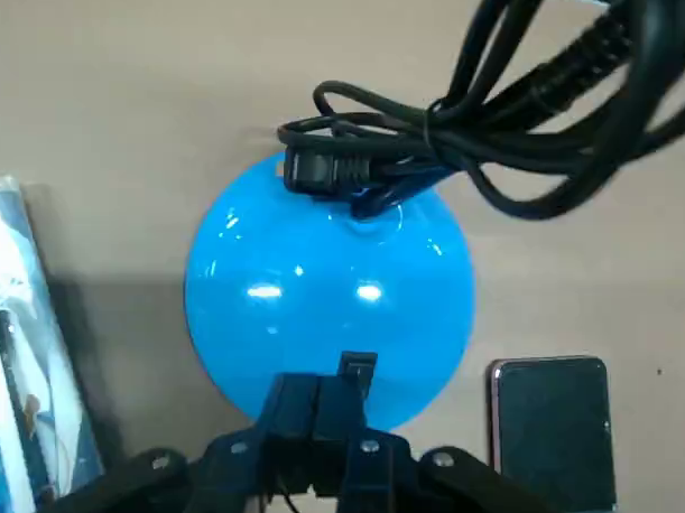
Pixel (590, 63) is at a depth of 7.5 centimeters.
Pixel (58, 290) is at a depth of 17.6 centimeters.
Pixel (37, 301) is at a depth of 16.5 centimeters.
